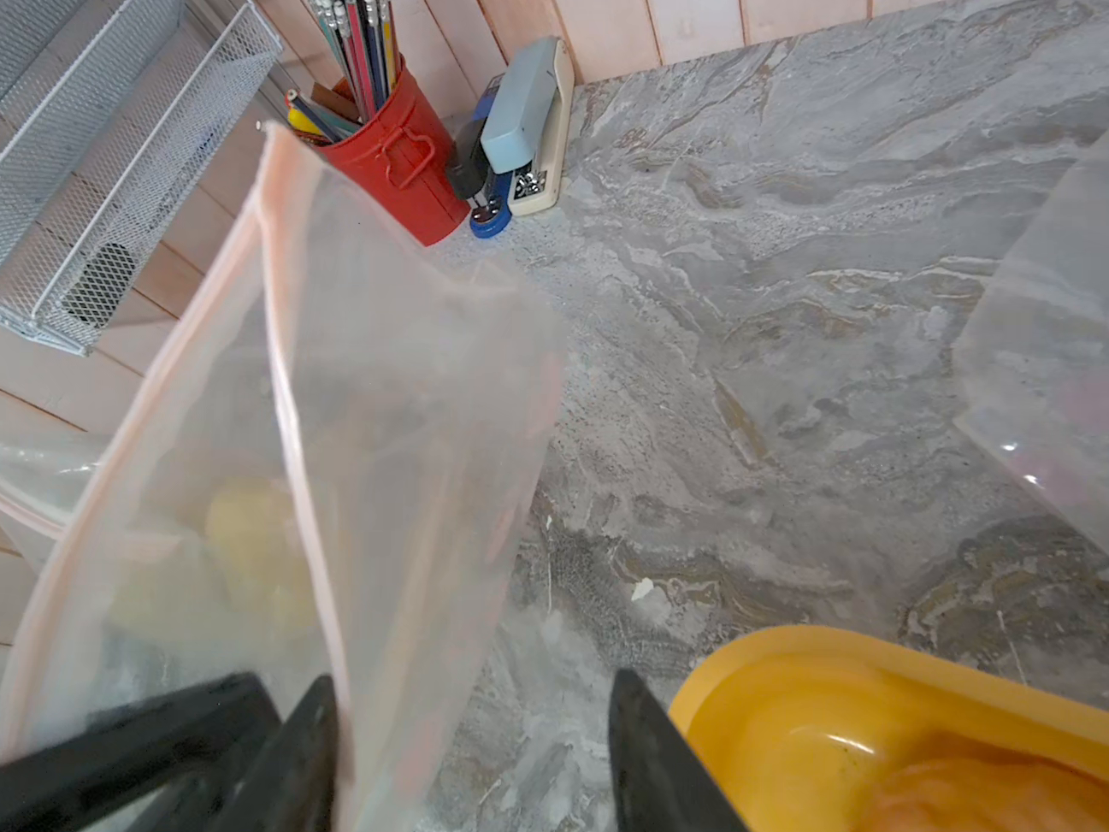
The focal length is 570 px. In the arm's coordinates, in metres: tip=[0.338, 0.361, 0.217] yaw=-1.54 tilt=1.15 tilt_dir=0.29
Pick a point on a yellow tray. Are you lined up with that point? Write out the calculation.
Yellow tray: pixel (805, 712)
Spot straight below the gripper: (730, 774)
Offset right in the image ≈ 0.036 m
Offset up in the image ≈ 0.017 m
Image right, in the arm's axes = (cos(yaw), sin(yaw)) = (cos(-1.54), sin(-1.54)) = (0.031, -1.000)
Image up, in the arm's axes = (-sin(yaw), cos(yaw)) = (1.000, 0.031)
Move = offset right · image right + offset up · image up = 0.036 · (0.031, -1.000) + 0.017 · (1.000, 0.031) = (0.018, -0.035) m
New position = tip + move = (0.338, 0.361) + (0.018, -0.035) = (0.356, 0.326) m
Length of the move = √(0.018² + (-0.035)²) = 0.039 m
Lined up (within 0.02 m)? 0.039 ≥ 0.02, so no
